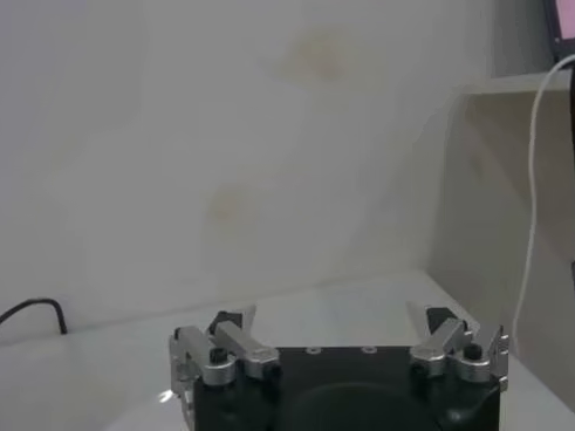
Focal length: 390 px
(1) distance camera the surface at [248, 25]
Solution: It's 491 mm away.
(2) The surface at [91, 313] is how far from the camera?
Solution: 560 mm, roughly.
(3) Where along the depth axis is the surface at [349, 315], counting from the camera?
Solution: The camera is 487 mm from the surface at [349, 315].
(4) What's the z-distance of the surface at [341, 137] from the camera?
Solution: Around 533 mm.
